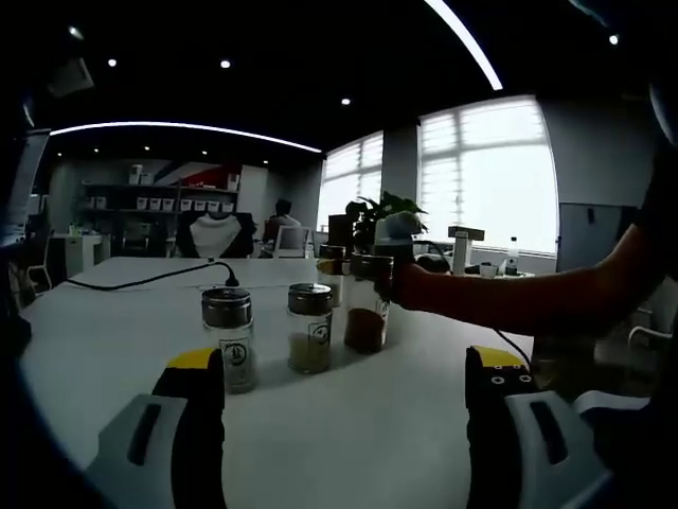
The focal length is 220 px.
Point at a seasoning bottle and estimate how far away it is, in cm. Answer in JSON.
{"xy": [309, 299], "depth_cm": 20.1}
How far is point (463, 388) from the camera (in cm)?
17.3
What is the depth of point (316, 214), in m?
4.42
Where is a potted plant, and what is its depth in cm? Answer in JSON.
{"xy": [366, 211], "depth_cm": 98.8}
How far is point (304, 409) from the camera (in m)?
0.15
